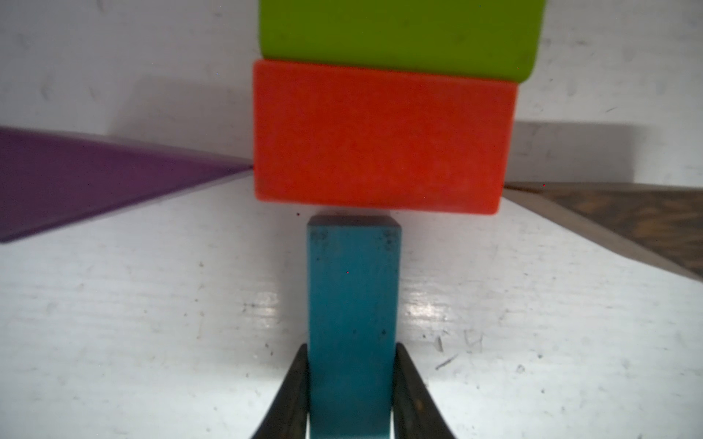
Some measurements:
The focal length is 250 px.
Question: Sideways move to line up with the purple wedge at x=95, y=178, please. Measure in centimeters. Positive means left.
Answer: +5.7

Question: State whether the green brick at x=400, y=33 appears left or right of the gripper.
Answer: right

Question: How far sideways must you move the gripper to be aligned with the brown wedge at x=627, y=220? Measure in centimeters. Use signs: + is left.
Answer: -7.0

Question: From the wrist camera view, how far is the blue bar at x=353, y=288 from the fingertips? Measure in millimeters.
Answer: 34

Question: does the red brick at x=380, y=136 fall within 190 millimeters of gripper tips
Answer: yep

